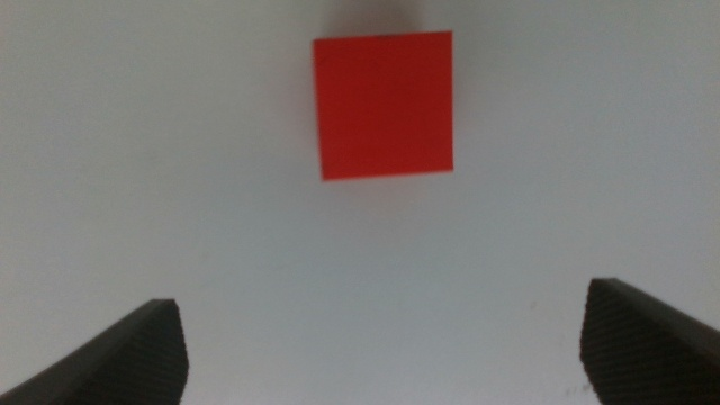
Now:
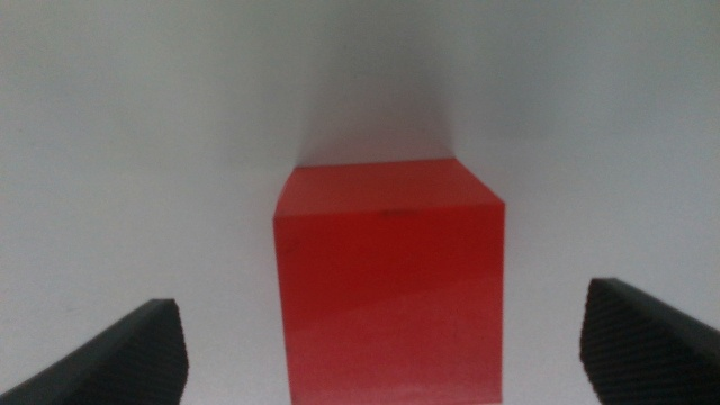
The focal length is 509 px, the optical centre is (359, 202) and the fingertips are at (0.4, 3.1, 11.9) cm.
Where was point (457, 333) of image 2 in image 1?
[424, 126]
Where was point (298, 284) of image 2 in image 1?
[328, 85]
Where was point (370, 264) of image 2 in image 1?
[372, 72]
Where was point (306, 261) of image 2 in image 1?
[332, 69]
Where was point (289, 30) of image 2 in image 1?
out of view
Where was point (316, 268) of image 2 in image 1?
[339, 74]
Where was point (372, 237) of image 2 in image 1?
[373, 53]
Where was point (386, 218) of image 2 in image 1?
[381, 40]
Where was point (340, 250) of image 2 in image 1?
[353, 62]
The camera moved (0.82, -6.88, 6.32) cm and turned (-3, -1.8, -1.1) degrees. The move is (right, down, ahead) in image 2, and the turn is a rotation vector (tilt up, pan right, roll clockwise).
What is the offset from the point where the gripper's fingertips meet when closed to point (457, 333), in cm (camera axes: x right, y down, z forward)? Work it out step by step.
Match in image 1: (424, 126)
Lens distortion: small
Corrected for the turn = (424, 126) rotated by (3, 1.8, 1.1) degrees = (443, 100)
Shift in y = 100 − 333 = -233 px
Pixels from centre = 100 − 202 = -102 px
Depth = (focal length × move down − pixels from centre × move ahead) ÷ shift = (509 × (-6.88) − (-102) × 6.32) ÷ (-233) = (-3501.92 − (-644.64)) ÷ (-233) = -2857.28 ÷ (-233) = 12.3 cm
Right of the camera = (x − centre x) × depth ÷ focal length = (457 − 359) × 12.3 ÷ 509 = 2.4 cm
Down from the camera = (y − centre y) × depth ÷ focal length = (333 − 202) × 12.3 ÷ 509 = 3.2 cm
From the fingertips = (right, down, depth) − fingertips = (2.4, 3.2, 12.3) − (0.4, 3.1, 11.9) = (2.0, 0.1, 0.4) cm
Would the fingertips close on that exact spot? yes
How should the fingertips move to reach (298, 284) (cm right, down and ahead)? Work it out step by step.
Match in image 1: (328, 85)
Lens distortion: small
Corrected for the turn = (328, 85) rotated by (3, 1.8, 1.1) degrees = (346, 56)
Shift in y = 56 − 284 = -228 px
Pixels from centre = 56 − 202 = -146 px
Depth = (focal length × move down − pixels from centre × move ahead) ÷ shift = (509 × (-6.88) − (-146) × 6.32) ÷ (-228) = (-3501.92 − (-922.72)) ÷ (-228) = -2579.2 ÷ (-228) = 11.3 cm
Right of the camera = (x − centre x) × depth ÷ focal length = (298 − 359) × 11.3 ÷ 509 = -1.4 cm
Down from the camera = (y − centre y) × depth ÷ focal length = (284 − 202) × 11.3 ÷ 509 = 1.8 cm
From the fingertips = (right, down, depth) − fingertips = (-1.4, 1.8, 11.3) − (0.4, 3.1, 11.9) = (-1.8, -1.3, -0.6) cm
Would the fingertips close on that exact spot? maybe
